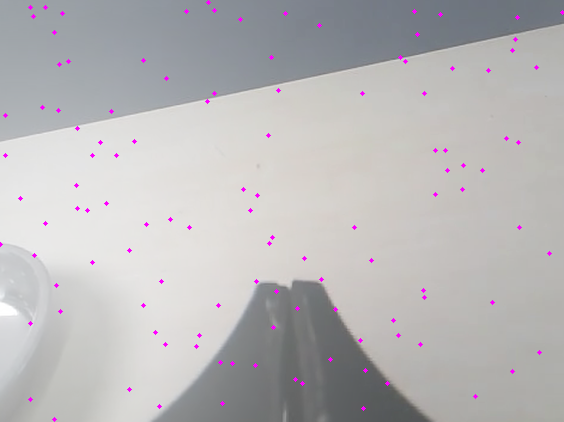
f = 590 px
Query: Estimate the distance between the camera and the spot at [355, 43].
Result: Somewhere near 88.2 centimetres.
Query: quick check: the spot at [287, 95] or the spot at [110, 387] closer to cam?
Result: The spot at [110, 387] is the nearer one.
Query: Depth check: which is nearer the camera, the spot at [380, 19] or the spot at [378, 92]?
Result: Looks like the spot at [378, 92].
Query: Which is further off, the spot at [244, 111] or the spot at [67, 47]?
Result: The more distant is the spot at [67, 47].
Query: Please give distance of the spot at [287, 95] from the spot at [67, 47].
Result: The distance is about 45.0 centimetres.
